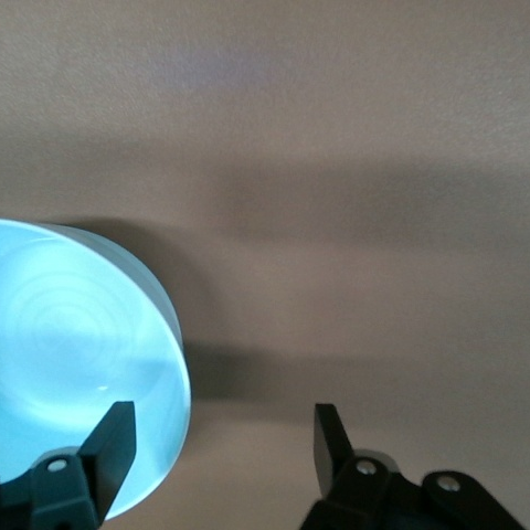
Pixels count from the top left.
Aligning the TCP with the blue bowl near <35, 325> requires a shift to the left.
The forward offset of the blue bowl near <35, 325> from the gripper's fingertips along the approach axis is 0.6 inches.
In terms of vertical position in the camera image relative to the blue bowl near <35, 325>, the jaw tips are further down.
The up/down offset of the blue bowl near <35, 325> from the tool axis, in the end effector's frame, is 1.3 inches up.
